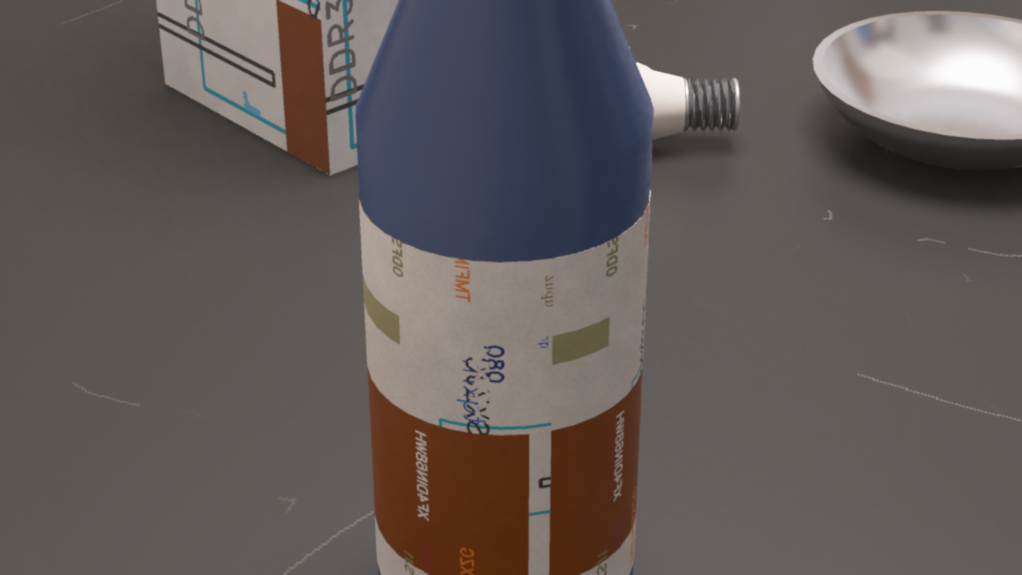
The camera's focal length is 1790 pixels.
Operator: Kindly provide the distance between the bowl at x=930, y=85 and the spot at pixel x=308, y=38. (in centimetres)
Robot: 20.9
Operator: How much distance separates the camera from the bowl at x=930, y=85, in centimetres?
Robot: 59.3
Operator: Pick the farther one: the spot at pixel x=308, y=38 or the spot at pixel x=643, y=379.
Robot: spot at pixel x=308, y=38
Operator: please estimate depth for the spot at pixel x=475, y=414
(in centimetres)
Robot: 32.4
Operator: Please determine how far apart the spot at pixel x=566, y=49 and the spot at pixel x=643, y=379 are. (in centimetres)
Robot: 17.0
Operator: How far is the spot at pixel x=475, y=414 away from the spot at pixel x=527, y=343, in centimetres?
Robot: 1.8
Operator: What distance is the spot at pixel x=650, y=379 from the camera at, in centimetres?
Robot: 45.4
